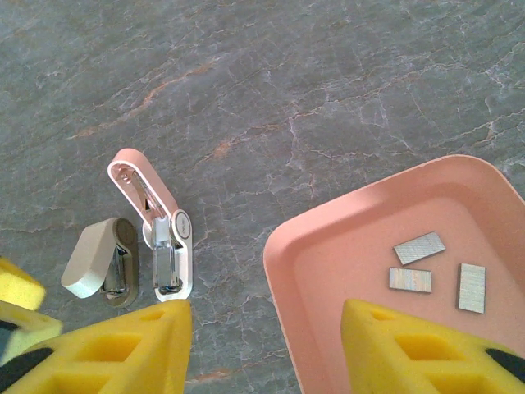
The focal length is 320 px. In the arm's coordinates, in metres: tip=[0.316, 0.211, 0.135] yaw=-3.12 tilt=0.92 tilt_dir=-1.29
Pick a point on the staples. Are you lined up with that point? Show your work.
Staples: at (410, 280)
Spot straight below the gripper: (328, 326)
Gap right in the image ≈ 0.051 m
Gap up in the image ≈ 0.024 m
Image right, in the arm's axes = (cos(yaw), sin(yaw)) = (cos(-3.12), sin(-3.12)) = (-1.000, -0.022)
Image up, in the arm's axes = (-sin(yaw), cos(yaw)) = (0.022, -1.000)
Move = gap right × image right + gap up × image up = 0.051 × (-1.000, -0.022) + 0.024 × (0.022, -1.000) = (-0.050, -0.025) m
Goal = tip + move = (0.316, 0.211) + (-0.050, -0.025) = (0.266, 0.186) m
Distance to move = √((-0.050)² + (-0.025)²) = 0.056 m
Lined up (within 0.02 m)? 0.056 ≥ 0.02, so no
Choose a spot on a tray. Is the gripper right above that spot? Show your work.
Tray: at (344, 238)
Spot straight below the gripper: (328, 326)
Gap right in the image ≈ 0.015 m
Gap up in the image ≈ 0.054 m
Image right, in the arm's axes = (cos(yaw), sin(yaw)) = (cos(-3.12), sin(-3.12)) = (-1.000, -0.022)
Image up, in the arm's axes = (-sin(yaw), cos(yaw)) = (0.022, -1.000)
Move = gap right × image right + gap up × image up = 0.015 × (-1.000, -0.022) + 0.054 × (0.022, -1.000) = (-0.014, -0.054) m
Goal = tip + move = (0.316, 0.211) + (-0.014, -0.054) = (0.302, 0.157) m
Distance to move = √((-0.014)² + (-0.054)²) = 0.056 m
Lined up (within 0.02 m)? 0.056 ≥ 0.02, so no
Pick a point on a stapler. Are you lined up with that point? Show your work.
Stapler: at (166, 250)
Spot straight below the gripper: (328, 326)
Gap right in the image ≈ -0.108 m
Gap up in the image ≈ 0.051 m
Image right, in the arm's axes = (cos(yaw), sin(yaw)) = (cos(-3.12), sin(-3.12)) = (-1.000, -0.022)
Image up, in the arm's axes = (-sin(yaw), cos(yaw)) = (0.022, -1.000)
Move = gap right × image right + gap up × image up = -0.108 × (-1.000, -0.022) + 0.051 × (0.022, -1.000) = (0.109, -0.049) m
Goal = tip + move = (0.316, 0.211) + (0.109, -0.049) = (0.425, 0.162) m
Distance to move = √(0.109² + (-0.049)²) = 0.120 m
Lined up (within 0.02 m)? 0.120 ≥ 0.02, so no
